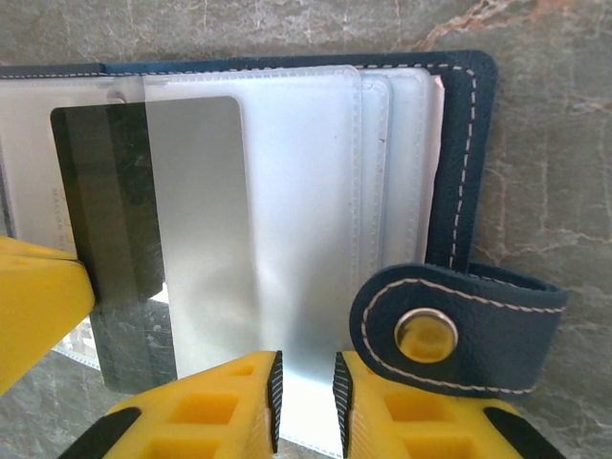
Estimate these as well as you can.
(1) Can you tell if the point at [119, 134] is more than 22 centimetres away from the camera?
Solution: No.
(2) i need the depth for the point at [262, 404]
Solution: About 6.8 centimetres.
(3) What's the z-distance of the point at [484, 95] from the camera?
Solution: About 7.0 centimetres.
